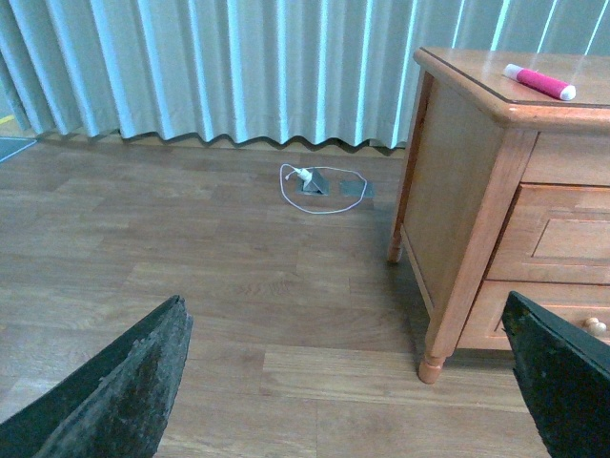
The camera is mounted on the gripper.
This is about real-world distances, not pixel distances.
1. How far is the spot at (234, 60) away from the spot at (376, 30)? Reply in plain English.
Straight-line distance, the spot at (234, 60) to the spot at (376, 30): 0.53 metres.
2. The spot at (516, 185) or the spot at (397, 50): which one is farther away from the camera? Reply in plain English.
Of the spot at (516, 185) and the spot at (397, 50), the more remote from the camera is the spot at (397, 50).
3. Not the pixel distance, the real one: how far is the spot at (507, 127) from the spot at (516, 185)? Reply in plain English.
Between the spot at (507, 127) and the spot at (516, 185), the distance is 0.08 metres.
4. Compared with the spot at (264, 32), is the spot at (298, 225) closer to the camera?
Yes.
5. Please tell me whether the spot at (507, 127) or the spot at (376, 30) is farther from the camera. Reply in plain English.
Comparing the spot at (376, 30) and the spot at (507, 127), the more distant object is the spot at (376, 30).
